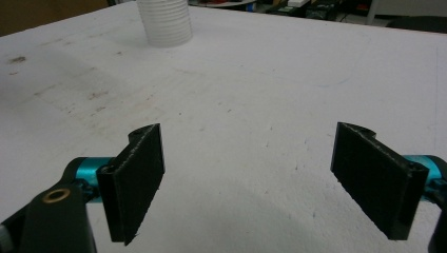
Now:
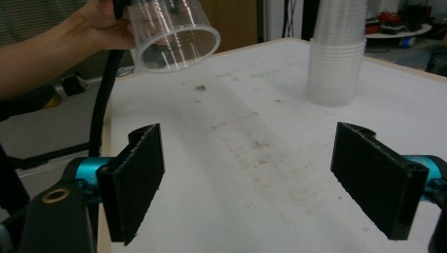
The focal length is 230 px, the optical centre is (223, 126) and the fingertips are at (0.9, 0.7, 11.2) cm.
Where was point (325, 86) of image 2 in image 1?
[162, 32]
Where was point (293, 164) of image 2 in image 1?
[135, 101]
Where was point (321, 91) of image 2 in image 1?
[159, 36]
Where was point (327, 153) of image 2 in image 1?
[167, 82]
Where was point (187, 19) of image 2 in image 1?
out of view
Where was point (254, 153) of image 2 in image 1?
[91, 103]
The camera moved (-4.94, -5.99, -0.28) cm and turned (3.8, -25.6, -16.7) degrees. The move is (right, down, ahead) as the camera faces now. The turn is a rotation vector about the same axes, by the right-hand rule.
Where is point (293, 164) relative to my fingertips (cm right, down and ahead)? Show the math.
In image 1: (135, 101)
Lens distortion: small
Corrected for the turn = (135, 101) rotated by (-3.8, 25.6, 16.7) degrees = (249, 109)
Parallax in y = 109 - 164 = -55 px
Pixels from centre = 109 - 126 = -17 px
Depth = (focal length * move down - pixels from centre * move ahead) / parallax = (230 * (-5.99) - (-17) * (-0.28)) / (-55) = (-1377.7 - 4.76) / (-55) = -1382.46 / (-55) = 25.1 cm
Right of the camera: about 7.7 cm
Down from the camera: about 4.3 cm
From the fingertips = (right, down, depth) - fingertips = (7.7, 4.3, 25.1) - (0.9, 0.7, 11.2) = (6.8, 3.6, 13.9) cm
Would the fingertips close on that exact spot? no
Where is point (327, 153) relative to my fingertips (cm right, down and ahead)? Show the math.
In image 1: (167, 82)
Lens distortion: small
Corrected for the turn = (167, 82) rotated by (-3.8, 25.6, 16.7) degrees = (283, 99)
Parallax in y = 99 - 153 = -54 px
Pixels from centre = 99 - 126 = -27 px
Depth = (focal length * move down - pixels from centre * move ahead) / parallax = (230 * (-5.99) - (-27) * (-0.28)) / (-54) = (-1377.7 - 7.56) / (-54) = -1385.26 / (-54) = 25.7 cm
Right of the camera = (x - centre x) * depth / focal length = (327 - 223) * 25.7 / 230 = 11.6 cm
Down from the camera = (y - centre y) * depth / focal length = (153 - 126) * 25.7 / 230 = 3.0 cm
From the fingertips = (right, down, depth) - fingertips = (11.6, 3.0, 25.7) - (0.9, 0.7, 11.2) = (10.7, 2.3, 14.5) cm
Would the fingertips close on that exact spot? no
